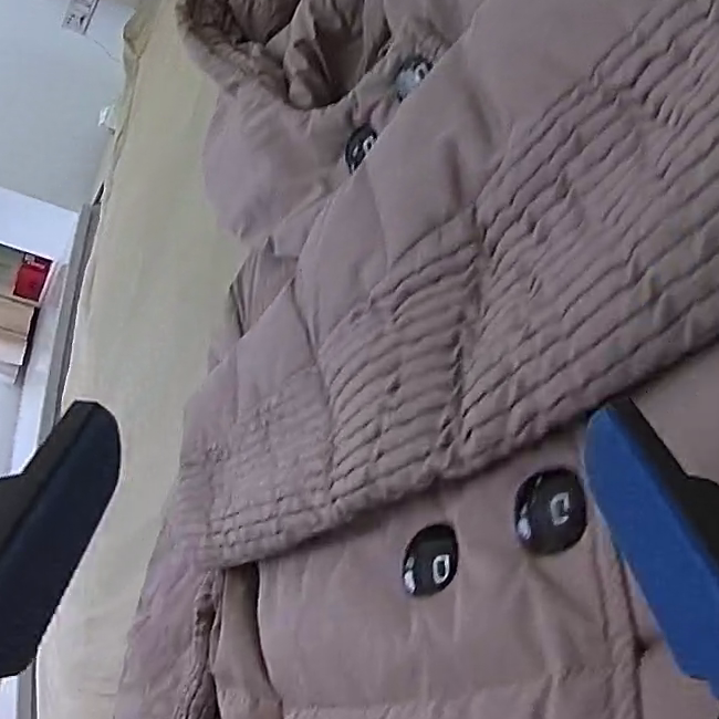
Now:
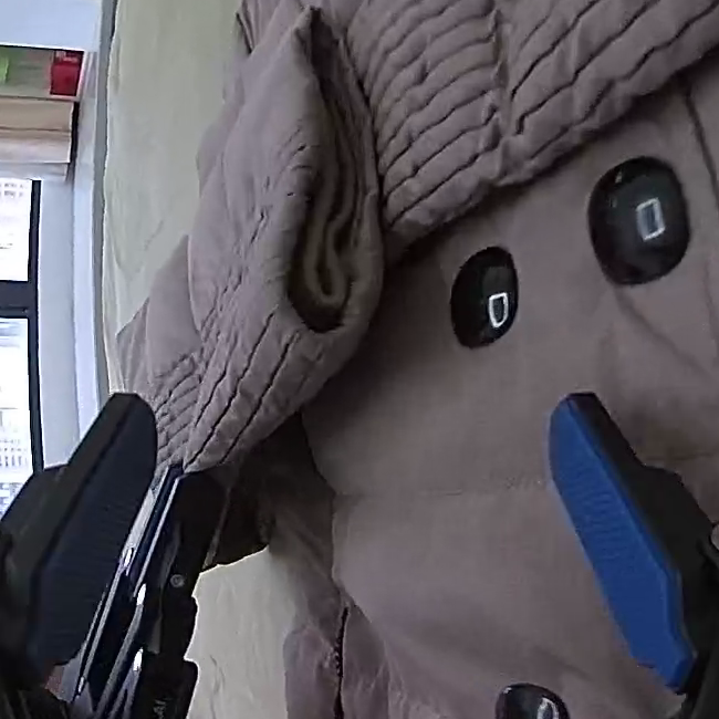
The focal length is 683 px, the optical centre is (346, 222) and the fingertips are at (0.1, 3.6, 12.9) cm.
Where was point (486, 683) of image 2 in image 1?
out of view
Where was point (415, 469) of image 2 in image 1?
[367, 684]
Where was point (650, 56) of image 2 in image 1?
[563, 399]
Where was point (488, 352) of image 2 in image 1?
[432, 600]
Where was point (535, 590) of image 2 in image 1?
out of view
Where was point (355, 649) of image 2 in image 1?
out of view
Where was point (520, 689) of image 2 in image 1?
out of view
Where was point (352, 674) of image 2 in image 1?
out of view
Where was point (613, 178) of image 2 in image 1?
[535, 480]
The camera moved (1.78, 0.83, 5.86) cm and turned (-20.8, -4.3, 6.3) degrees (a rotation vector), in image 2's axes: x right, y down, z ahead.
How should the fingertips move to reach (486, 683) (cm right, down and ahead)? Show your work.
In image 1: out of view, so can't triangulate
Depth by eye ≈ 15.1 cm
Right of the camera ≈ 3.8 cm
Down from the camera ≈ 12.5 cm
Offset = (right, down, depth) − fingertips = (3.8, 12.5, 15.1) − (0.1, 3.6, 12.9) = (3.7, 8.9, 2.2) cm
Between the fingers? no
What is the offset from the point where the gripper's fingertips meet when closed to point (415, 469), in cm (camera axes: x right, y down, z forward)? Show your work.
In image 1: (367, 684)
Lens distortion: too large to triangulate
Depth by eye ≈ 19.3 cm
Right of the camera ≈ 2.1 cm
Down from the camera ≈ 7.4 cm
Offset = (right, down, depth) − fingertips = (2.1, 7.4, 19.3) − (0.1, 3.6, 12.9) = (2.0, 3.8, 6.4) cm
Between the fingers? no
